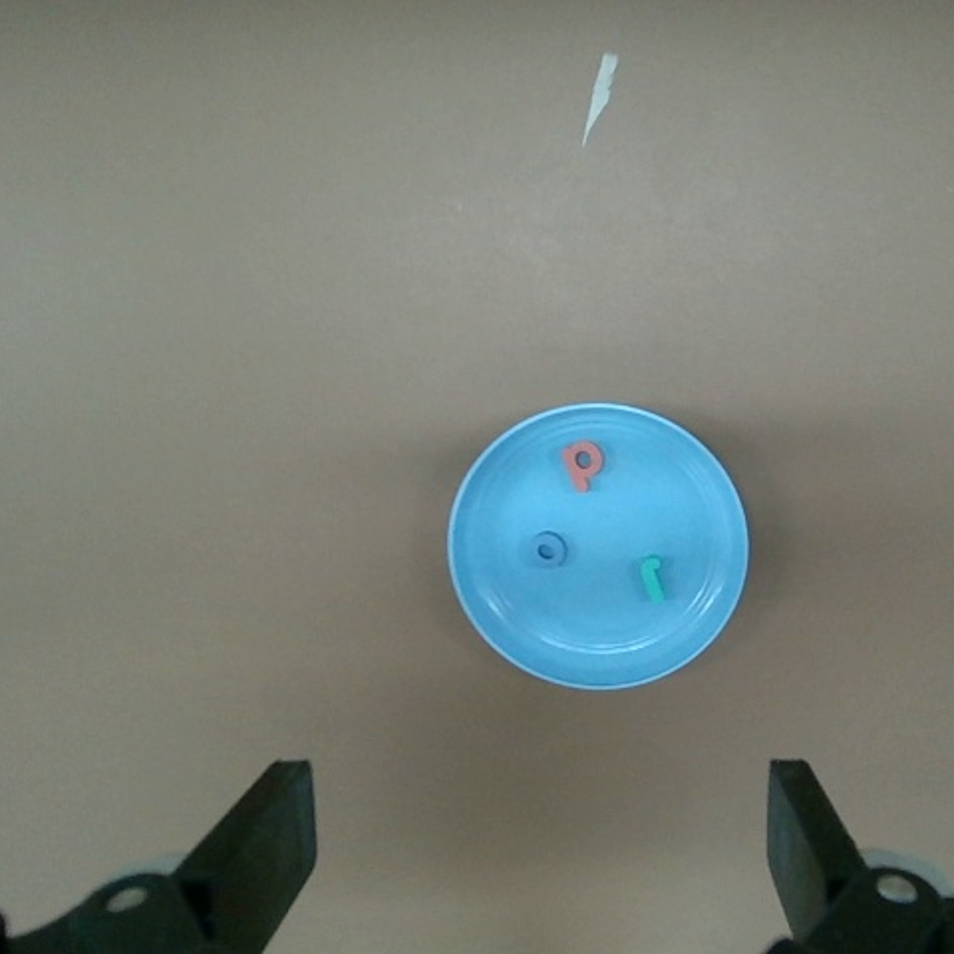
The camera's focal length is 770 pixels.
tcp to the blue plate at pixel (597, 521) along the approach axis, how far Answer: Approx. 36.0 cm
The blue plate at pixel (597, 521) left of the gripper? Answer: No
